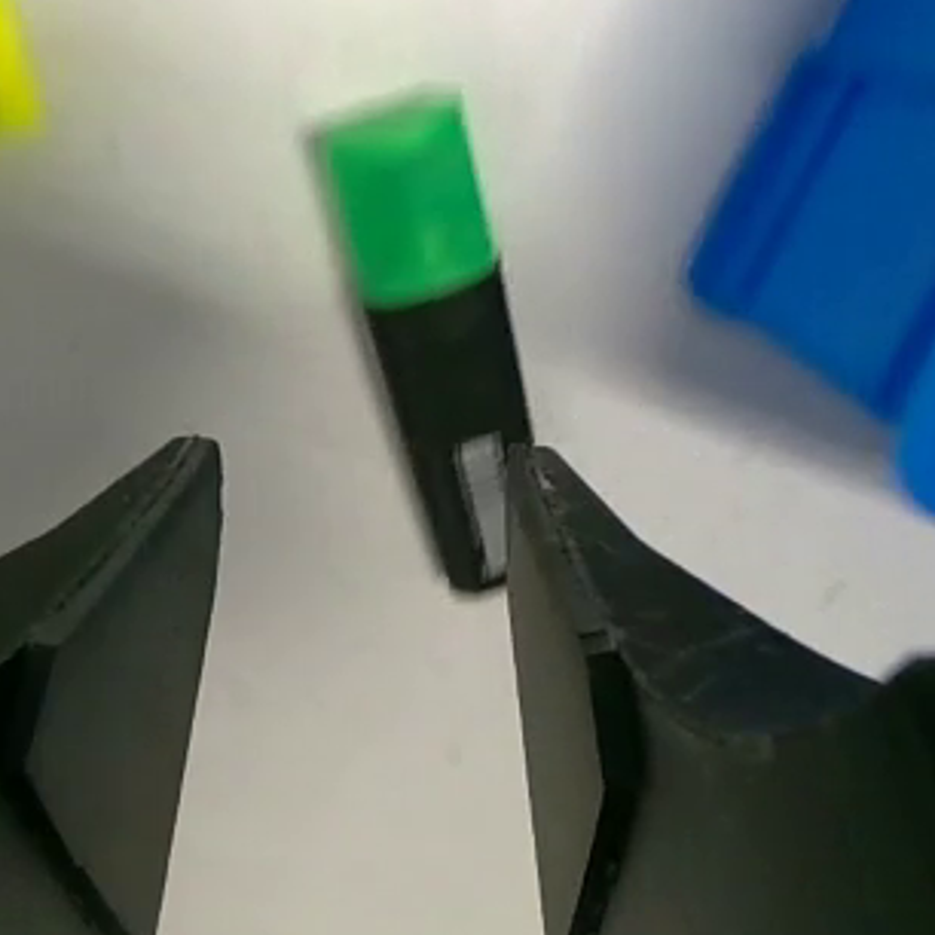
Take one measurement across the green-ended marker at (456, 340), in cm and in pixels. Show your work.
Physical size: about 2.5 cm
Opposite edges: (378, 362), (508, 326)
Apparent size = sqrt((508 - 378)^2 + (362 - 326)^2) = 135 px
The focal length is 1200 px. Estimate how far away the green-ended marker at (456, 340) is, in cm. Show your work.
Distance = focal length * physical size / apparent size = 1200 * 2.5 / 135 = 22.2 cm
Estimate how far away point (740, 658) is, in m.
0.081
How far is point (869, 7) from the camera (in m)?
0.225
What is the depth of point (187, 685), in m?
0.139
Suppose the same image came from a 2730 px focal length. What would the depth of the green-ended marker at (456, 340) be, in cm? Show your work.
Distance = focal length * physical size / apparent size = 2730 * 2.5 / 135 = 50.6 cm
